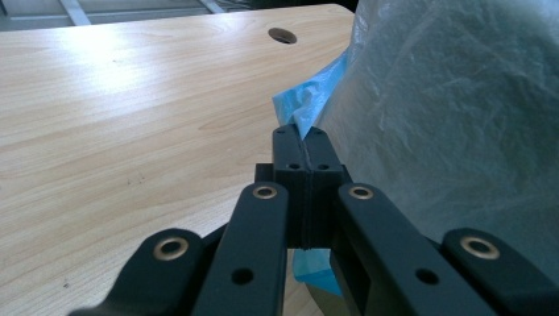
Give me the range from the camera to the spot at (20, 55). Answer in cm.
28.5 centimeters
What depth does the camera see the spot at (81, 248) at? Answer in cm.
18.9 centimeters
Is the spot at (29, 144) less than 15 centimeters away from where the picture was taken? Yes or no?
No
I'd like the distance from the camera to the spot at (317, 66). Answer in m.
0.427 meters
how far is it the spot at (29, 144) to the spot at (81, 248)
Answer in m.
0.106 meters
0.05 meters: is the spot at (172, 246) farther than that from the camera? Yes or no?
Yes
